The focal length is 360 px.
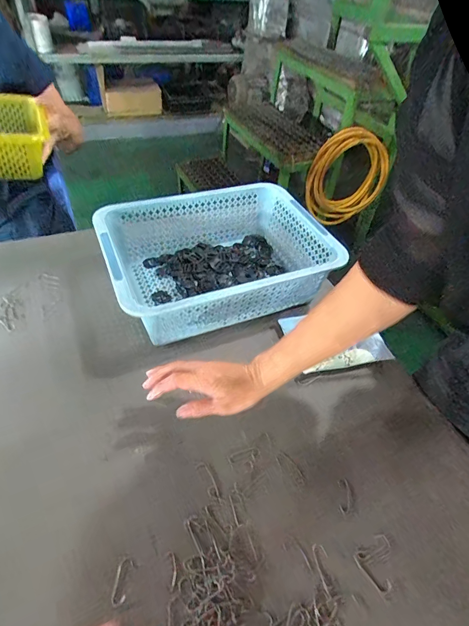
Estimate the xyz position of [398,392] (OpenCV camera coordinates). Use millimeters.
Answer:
(259, 126, 570)

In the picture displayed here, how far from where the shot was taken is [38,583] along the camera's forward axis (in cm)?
38.4

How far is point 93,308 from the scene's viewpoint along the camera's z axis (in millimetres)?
660

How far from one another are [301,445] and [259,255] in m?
0.43

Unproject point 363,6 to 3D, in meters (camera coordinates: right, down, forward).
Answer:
(0.732, -1.735, 2.042)

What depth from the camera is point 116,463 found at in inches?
18.19

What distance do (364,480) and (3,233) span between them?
1.02 metres

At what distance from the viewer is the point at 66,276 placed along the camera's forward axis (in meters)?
0.70

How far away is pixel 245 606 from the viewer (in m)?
0.38

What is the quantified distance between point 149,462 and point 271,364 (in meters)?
0.21

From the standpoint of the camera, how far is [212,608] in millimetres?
372

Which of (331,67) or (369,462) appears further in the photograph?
(331,67)

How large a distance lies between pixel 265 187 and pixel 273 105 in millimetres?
2004

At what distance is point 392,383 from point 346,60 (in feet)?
7.35

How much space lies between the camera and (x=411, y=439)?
52.9 centimetres

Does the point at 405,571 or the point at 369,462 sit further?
the point at 369,462

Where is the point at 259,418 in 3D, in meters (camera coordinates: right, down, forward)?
(0.037, 0.154, 0.526)

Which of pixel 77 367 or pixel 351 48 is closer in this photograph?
pixel 77 367

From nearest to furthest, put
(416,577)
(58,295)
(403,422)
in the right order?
(416,577)
(403,422)
(58,295)

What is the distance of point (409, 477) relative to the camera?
496 mm

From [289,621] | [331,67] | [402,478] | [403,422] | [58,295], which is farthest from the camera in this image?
[331,67]

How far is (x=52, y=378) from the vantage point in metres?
0.54

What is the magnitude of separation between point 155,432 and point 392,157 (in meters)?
1.63
